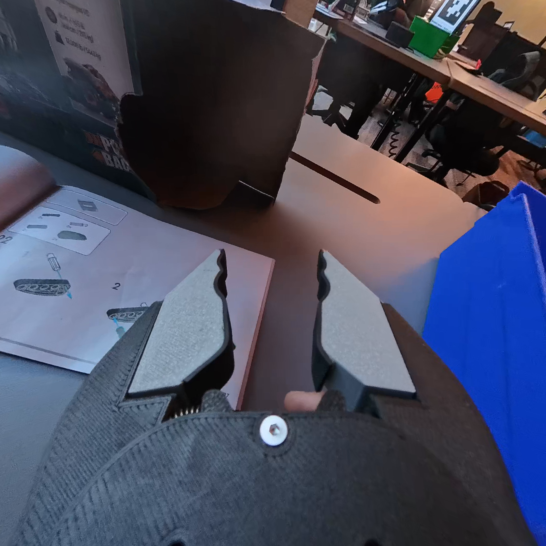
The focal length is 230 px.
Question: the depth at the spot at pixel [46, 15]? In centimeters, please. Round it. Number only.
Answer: 13

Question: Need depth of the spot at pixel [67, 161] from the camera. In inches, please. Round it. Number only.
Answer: 8

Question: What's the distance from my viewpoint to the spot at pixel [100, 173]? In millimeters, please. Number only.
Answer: 212

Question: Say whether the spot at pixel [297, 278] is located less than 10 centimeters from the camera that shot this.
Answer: no

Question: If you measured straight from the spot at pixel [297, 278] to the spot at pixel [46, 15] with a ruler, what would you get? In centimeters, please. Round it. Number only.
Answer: 23

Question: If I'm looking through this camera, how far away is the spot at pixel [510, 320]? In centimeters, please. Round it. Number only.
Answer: 14

